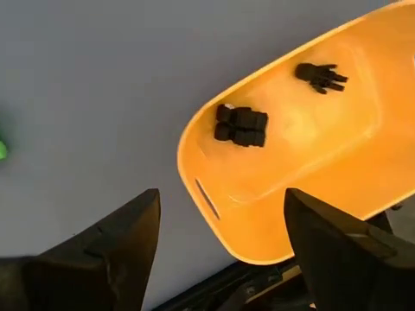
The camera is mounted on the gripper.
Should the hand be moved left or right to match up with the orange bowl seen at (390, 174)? right
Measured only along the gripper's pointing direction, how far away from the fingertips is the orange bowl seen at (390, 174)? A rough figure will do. about 7cm
